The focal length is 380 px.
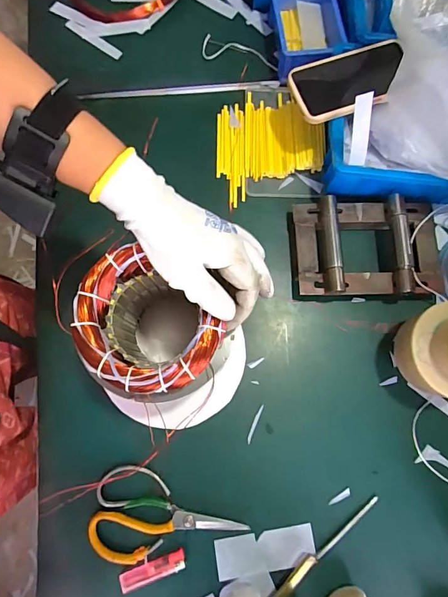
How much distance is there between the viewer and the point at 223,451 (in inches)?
19.10

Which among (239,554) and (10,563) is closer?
(239,554)

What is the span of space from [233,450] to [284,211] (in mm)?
341

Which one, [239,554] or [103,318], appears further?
[239,554]

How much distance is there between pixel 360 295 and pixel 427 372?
0.14m

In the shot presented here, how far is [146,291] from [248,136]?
12.25 inches

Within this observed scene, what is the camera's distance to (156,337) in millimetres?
495

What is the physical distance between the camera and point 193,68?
59.1 centimetres

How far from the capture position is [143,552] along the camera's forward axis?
1.488 ft

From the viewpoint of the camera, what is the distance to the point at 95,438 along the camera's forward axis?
48.7cm

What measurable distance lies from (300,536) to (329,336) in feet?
0.83

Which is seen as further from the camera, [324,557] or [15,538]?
[15,538]

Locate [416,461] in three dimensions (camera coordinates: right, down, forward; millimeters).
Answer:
(249, 211, 485)

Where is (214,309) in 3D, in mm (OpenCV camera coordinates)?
(-8, 9, 315)

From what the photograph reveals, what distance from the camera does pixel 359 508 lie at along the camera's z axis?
1.542 feet

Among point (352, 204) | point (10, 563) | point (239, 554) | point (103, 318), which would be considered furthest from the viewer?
point (10, 563)

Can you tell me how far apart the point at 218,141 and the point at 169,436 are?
43.2cm

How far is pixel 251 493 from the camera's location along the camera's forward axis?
1.545 ft

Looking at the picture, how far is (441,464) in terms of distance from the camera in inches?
19.04

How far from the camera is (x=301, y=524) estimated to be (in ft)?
1.53

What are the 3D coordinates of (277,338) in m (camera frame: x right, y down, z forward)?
(0.073, 0.054, 0.511)

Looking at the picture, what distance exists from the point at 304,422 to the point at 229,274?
0.28 m

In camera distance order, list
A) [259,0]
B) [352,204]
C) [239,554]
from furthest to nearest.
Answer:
[259,0] → [352,204] → [239,554]
